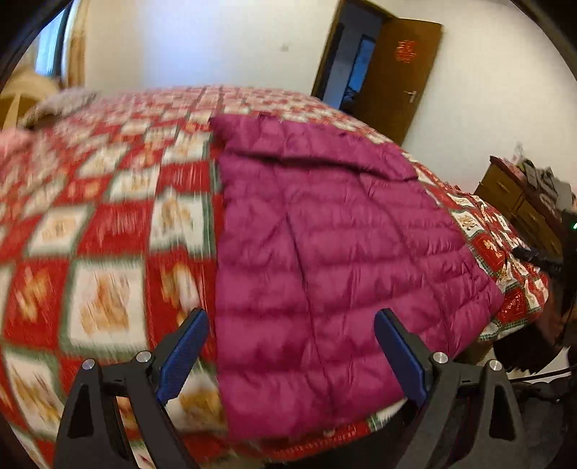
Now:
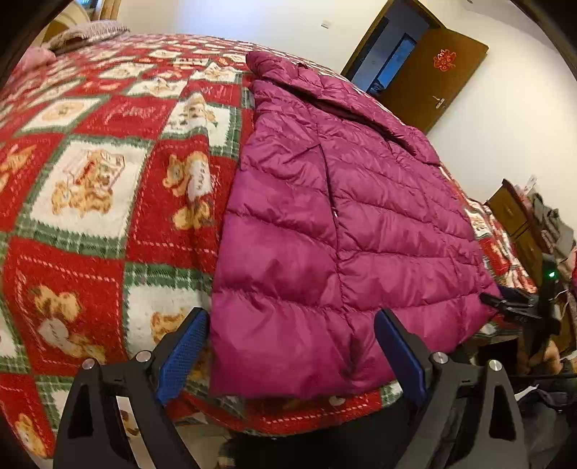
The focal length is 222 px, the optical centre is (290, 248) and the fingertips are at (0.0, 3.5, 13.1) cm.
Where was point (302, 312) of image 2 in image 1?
[285, 379]
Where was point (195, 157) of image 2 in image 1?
[179, 269]
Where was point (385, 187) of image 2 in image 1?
[353, 240]
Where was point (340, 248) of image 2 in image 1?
[313, 316]
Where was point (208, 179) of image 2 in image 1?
[194, 288]
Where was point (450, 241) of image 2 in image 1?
[432, 263]
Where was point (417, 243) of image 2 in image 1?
[389, 286]
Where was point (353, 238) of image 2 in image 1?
[323, 305]
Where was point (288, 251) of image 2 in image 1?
[267, 337]
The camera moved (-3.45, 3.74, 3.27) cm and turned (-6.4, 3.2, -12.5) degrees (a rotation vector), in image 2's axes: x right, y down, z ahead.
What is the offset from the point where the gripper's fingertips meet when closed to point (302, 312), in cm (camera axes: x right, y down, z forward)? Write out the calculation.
Match in image 1: (285, 379)
Lens distortion: too large to triangulate
Depth ≈ 10.9 cm
Right of the camera = (x - centre x) · depth / focal length = (302 - 290) · 10.9 / 222 = 0.6 cm
Down from the camera = (y - centre y) · depth / focal length = (312 - 248) · 10.9 / 222 = 3.1 cm
Offset = (right, down, depth) - fingertips = (0.6, 3.1, 10.9) - (0.0, 3.5, 13.1) = (0.6, -0.4, -2.2) cm
Between the fingers? yes
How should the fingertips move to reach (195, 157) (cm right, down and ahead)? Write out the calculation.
Match in image 1: (179, 269)
Lens distortion: too large to triangulate
Depth ≈ 12.6 cm
Right of the camera ≈ -6.2 cm
Down from the camera ≈ -5.9 cm
Offset = (right, down, depth) - fingertips = (-6.2, -5.9, 12.6) - (0.0, 3.5, 13.1) = (-6.2, -9.4, -0.5) cm
Between the fingers? no
